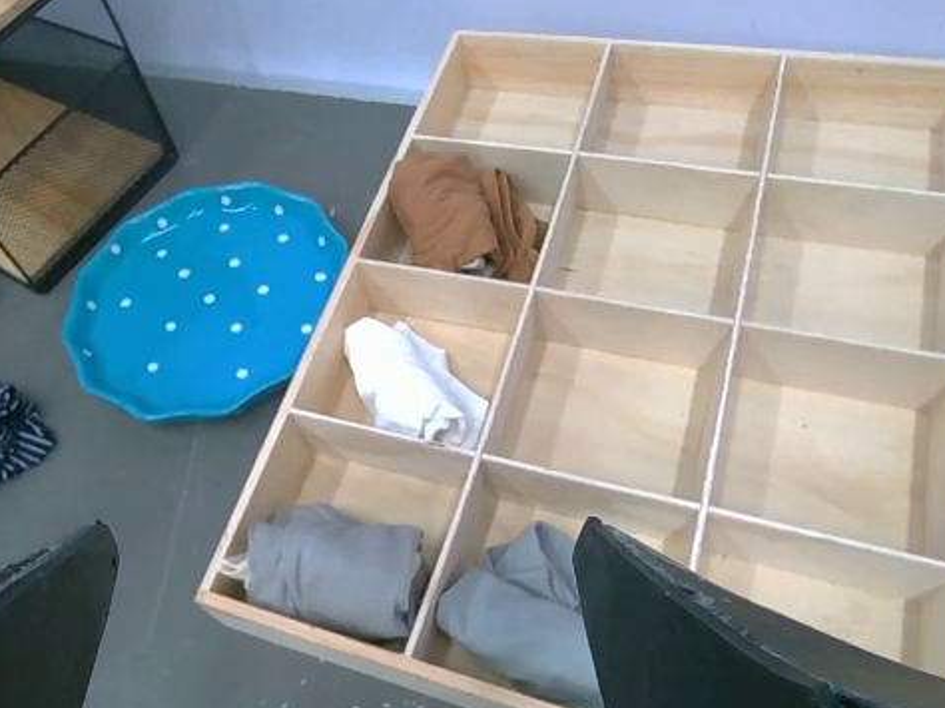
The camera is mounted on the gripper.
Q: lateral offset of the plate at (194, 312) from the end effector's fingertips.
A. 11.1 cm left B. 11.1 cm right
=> A.
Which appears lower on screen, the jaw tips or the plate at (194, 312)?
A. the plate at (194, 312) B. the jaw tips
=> B.
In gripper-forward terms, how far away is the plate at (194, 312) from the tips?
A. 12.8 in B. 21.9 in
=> A.
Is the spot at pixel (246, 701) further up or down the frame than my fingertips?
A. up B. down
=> B.
